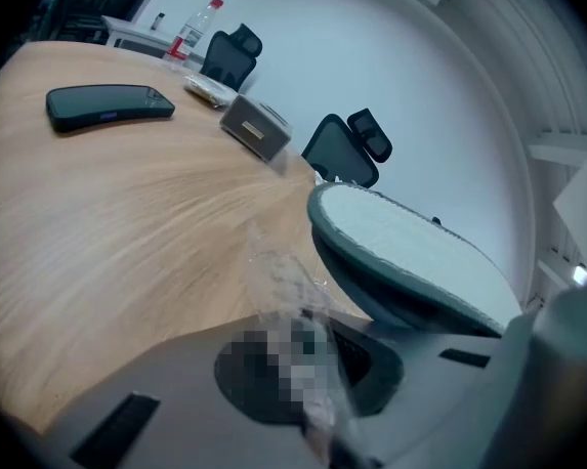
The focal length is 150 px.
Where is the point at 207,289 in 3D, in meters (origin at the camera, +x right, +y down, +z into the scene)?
(-0.055, 0.035, 0.089)

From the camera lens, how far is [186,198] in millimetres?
114

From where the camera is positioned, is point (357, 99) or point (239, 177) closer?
point (239, 177)

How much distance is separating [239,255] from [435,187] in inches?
67.24

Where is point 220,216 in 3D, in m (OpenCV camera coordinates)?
(-0.065, -0.016, 0.131)

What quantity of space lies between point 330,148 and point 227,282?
2.989 ft

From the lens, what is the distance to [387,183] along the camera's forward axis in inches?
47.96

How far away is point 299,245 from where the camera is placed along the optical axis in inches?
7.80

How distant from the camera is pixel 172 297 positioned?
71 millimetres

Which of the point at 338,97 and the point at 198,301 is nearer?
the point at 198,301

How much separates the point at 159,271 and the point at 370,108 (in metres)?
1.59

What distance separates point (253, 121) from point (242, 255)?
23.1cm

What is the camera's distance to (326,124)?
72.6 centimetres

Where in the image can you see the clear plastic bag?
(277, 275)

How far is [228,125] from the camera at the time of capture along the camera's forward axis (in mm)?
225

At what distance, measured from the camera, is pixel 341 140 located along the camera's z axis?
2.584 ft

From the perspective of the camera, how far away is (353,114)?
684 millimetres

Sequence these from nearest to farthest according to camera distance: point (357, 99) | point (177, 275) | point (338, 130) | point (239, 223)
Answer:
point (177, 275) → point (239, 223) → point (338, 130) → point (357, 99)
